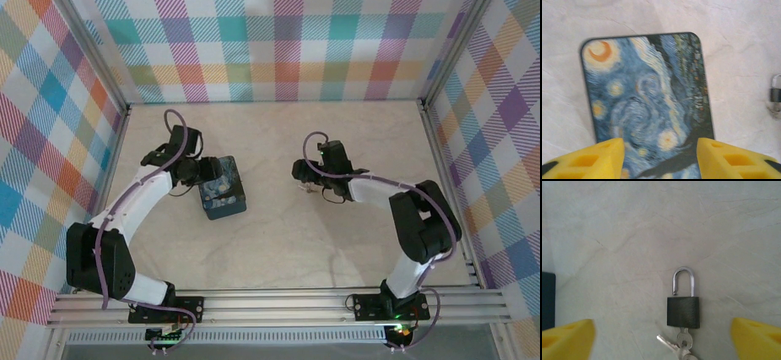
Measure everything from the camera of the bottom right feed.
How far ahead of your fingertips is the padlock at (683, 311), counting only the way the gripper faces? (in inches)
~1.6 in.
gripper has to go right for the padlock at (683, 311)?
Yes.
